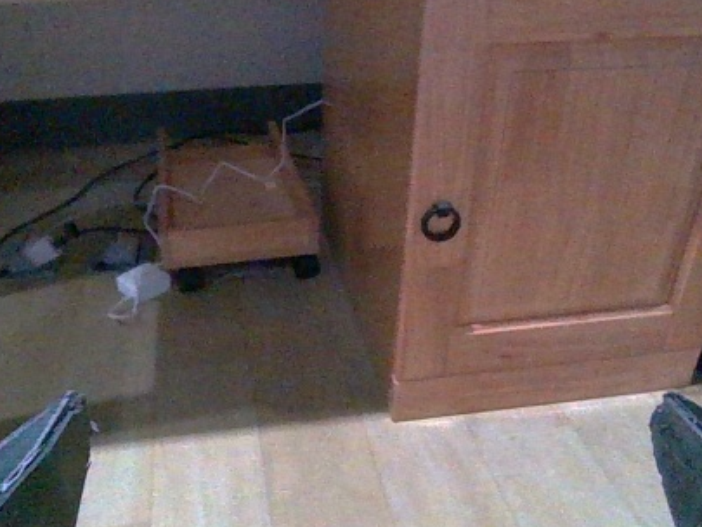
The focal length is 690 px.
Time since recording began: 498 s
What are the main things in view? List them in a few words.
Wooden cabinet, low wheeled stand, cables, white adapter, wooden floor
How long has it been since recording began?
It has been 498 seconds since recording began.
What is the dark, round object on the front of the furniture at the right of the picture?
It is a ring-shaped pull handle.
Kindly provide the distance between the cupboard door at 586,155 and pixel 449,221.
About 157 millimeters
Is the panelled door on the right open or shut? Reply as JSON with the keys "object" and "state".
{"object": "door", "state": "shut"}
